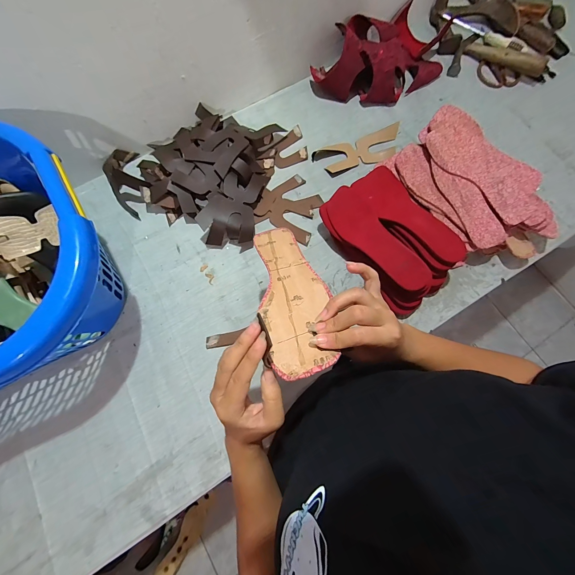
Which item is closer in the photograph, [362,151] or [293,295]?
[293,295]

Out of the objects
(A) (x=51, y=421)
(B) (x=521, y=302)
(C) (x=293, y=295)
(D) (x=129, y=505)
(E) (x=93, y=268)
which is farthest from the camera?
(B) (x=521, y=302)

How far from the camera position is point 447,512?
0.524ft

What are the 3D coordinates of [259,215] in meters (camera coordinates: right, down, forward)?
(-0.062, -0.158, 0.594)

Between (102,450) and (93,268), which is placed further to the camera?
(102,450)

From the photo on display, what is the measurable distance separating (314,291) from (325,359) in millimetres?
85

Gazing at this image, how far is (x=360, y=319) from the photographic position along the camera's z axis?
23.6cm

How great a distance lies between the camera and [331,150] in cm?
63.7

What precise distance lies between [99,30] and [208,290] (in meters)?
0.459

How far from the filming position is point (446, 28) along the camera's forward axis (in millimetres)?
662

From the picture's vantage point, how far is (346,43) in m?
0.605

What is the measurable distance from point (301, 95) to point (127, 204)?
503 millimetres

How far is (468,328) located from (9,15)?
1.590 meters

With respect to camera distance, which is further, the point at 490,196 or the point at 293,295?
the point at 490,196

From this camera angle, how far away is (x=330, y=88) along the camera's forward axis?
2.205ft

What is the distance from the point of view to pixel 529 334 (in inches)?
49.56

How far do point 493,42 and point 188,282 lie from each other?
93.9cm

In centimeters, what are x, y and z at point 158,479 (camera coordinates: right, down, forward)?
(-21.2, 31.6, 44.7)

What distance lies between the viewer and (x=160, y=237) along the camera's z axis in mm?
585

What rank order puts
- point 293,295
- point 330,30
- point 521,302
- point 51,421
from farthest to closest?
point 521,302
point 330,30
point 51,421
point 293,295

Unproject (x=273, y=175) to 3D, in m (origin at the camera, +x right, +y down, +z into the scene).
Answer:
(-0.032, -0.258, 0.626)

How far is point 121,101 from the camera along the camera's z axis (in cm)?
53.2

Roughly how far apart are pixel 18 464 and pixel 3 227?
0.393 m
